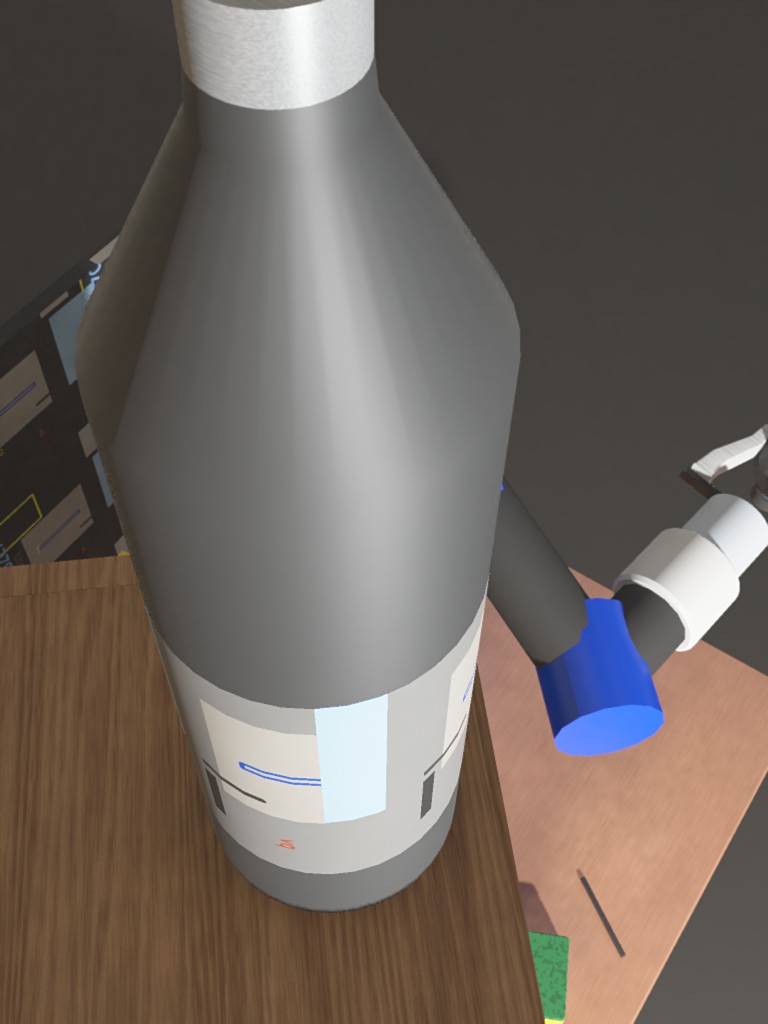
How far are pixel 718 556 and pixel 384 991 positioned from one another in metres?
0.555

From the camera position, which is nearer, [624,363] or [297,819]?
[297,819]

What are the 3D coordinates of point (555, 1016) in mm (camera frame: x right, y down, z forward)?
(135, 398, 933)

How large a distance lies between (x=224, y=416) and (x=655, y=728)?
0.690 metres

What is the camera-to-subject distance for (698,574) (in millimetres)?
857

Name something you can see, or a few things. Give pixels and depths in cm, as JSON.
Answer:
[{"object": "bottle", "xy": [305, 448], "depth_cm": 20.4}]

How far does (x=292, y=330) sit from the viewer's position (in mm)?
194

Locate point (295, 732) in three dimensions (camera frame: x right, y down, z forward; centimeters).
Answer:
(-2.1, 5.3, 28.3)

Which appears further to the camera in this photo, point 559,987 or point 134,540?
point 559,987

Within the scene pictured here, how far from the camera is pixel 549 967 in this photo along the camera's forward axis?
95.5cm

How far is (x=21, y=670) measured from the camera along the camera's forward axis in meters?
0.451

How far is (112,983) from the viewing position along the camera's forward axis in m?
0.385

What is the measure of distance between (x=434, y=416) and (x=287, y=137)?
5.6 cm

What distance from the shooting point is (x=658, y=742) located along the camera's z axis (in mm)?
1100

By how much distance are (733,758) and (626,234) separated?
6.236 feet

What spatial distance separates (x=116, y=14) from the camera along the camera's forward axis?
3268mm

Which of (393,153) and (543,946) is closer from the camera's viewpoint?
(393,153)

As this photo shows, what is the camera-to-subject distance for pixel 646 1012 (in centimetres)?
176.6
